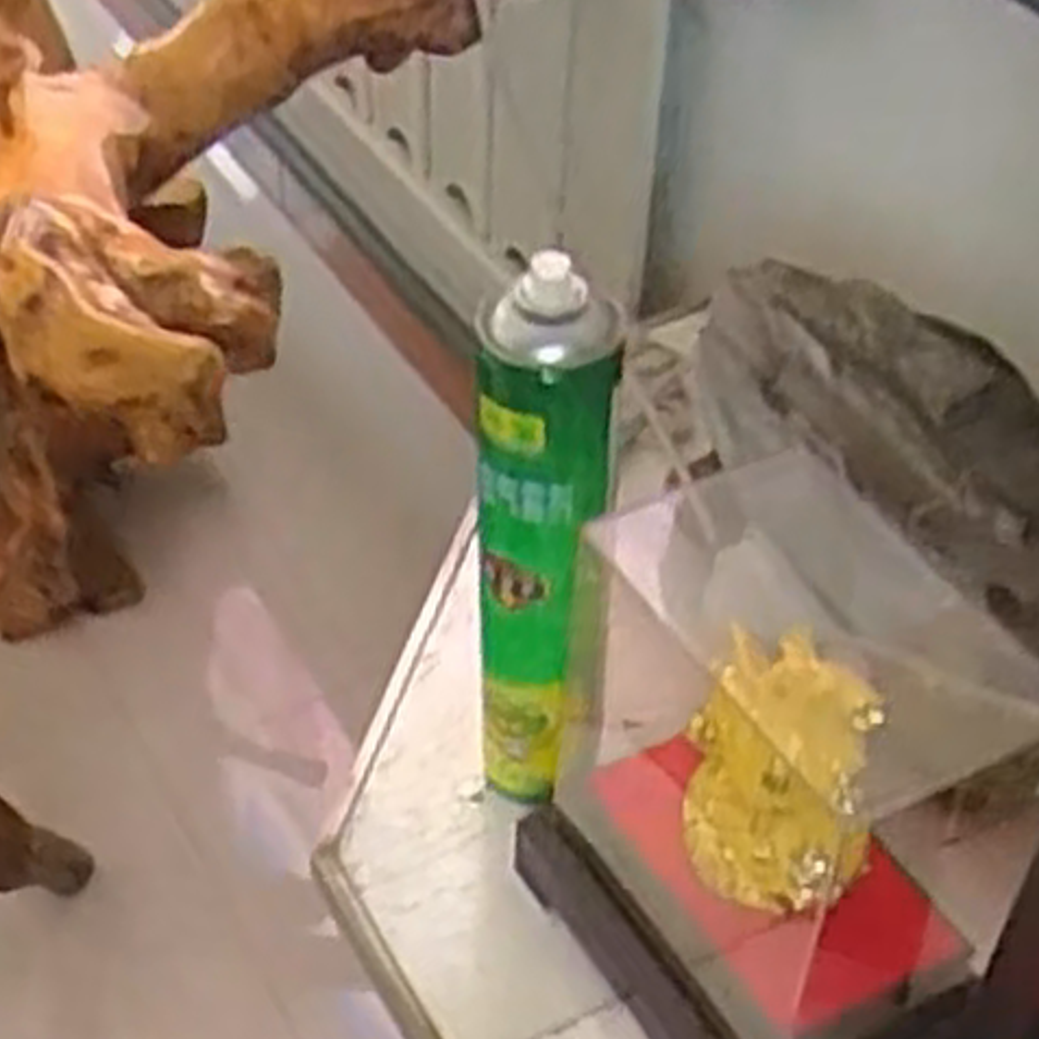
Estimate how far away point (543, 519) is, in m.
0.772
